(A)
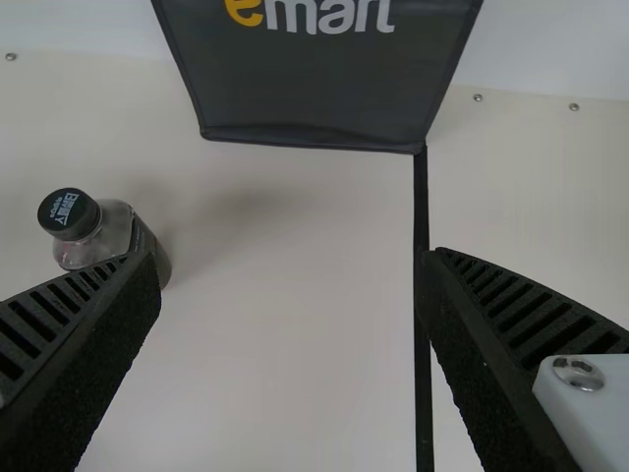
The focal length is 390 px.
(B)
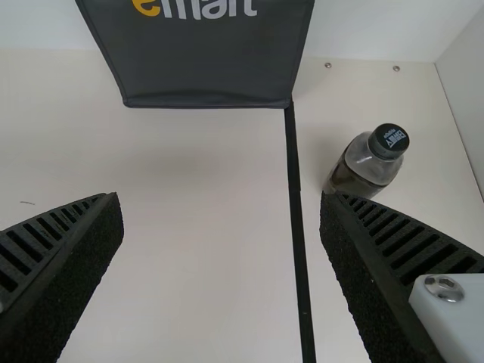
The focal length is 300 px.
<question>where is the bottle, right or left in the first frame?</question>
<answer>left</answer>
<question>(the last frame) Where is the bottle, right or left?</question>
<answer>right</answer>
